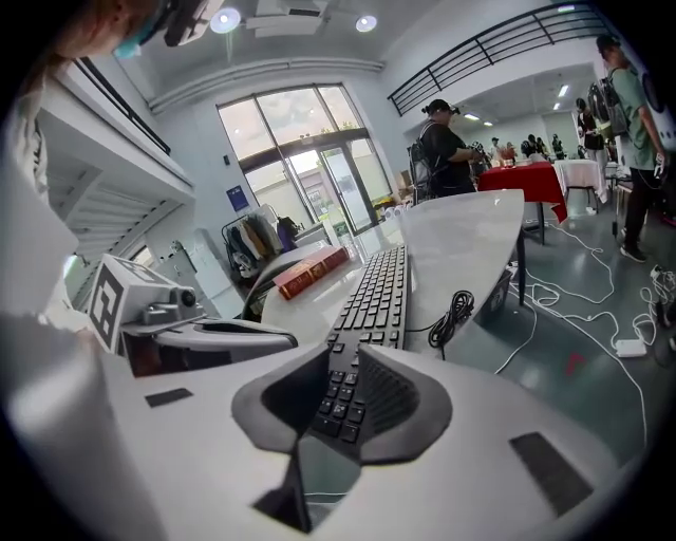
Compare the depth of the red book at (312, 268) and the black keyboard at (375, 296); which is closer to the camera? The black keyboard is closest.
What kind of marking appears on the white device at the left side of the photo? The device bears a black-and-white square marker made up of a blocky pattern.
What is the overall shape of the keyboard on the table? The keyboard is a long, narrow rectangle.
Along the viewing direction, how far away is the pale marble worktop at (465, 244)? Looks like 33.0 cm.
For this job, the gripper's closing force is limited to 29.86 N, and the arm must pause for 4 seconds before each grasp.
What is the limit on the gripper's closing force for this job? The closing force is limited to 29.86 N.
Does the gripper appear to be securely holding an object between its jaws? No, the jaws appear to be open, and no object is clearly held between them.
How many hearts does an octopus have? An octopus has three hearts.
